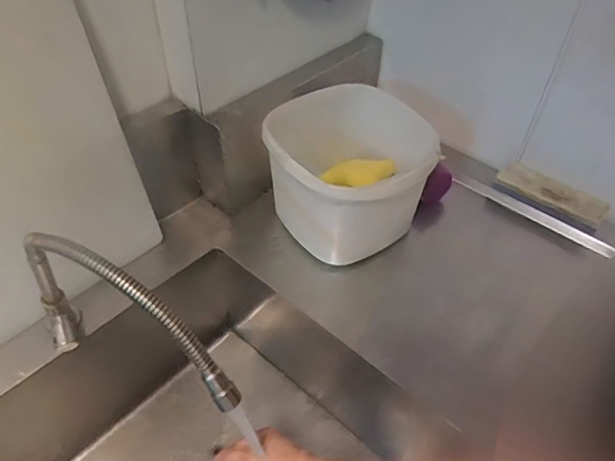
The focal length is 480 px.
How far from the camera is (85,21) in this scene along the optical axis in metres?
0.564

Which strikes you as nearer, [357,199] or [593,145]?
[357,199]

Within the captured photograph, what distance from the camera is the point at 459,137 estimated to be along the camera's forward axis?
3.246 ft

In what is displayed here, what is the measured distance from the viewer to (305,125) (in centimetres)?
71.2

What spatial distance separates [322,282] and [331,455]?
11.58 inches

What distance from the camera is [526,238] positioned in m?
0.784

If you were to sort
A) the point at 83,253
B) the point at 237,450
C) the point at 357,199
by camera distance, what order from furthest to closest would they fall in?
the point at 357,199
the point at 237,450
the point at 83,253

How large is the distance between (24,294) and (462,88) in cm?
114.3

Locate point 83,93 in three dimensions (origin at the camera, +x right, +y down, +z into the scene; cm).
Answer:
(-26.1, -16.1, 57.2)

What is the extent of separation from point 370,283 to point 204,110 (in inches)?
13.60

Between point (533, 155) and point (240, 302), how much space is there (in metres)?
0.580

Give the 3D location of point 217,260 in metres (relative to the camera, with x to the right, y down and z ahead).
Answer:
(-0.139, 0.047, 0.754)

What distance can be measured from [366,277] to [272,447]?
0.291m

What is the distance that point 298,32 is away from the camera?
0.751 m

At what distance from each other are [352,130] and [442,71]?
649 mm

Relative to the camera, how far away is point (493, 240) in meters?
0.789

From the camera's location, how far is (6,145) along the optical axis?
55.6cm

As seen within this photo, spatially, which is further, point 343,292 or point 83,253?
point 343,292

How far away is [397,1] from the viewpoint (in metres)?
1.016

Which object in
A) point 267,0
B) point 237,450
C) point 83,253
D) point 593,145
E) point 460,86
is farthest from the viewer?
point 460,86

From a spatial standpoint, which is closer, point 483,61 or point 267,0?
point 267,0

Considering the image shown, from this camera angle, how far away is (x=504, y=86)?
3.970 feet

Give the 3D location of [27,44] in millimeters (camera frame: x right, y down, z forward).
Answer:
(-298, -199, 522)
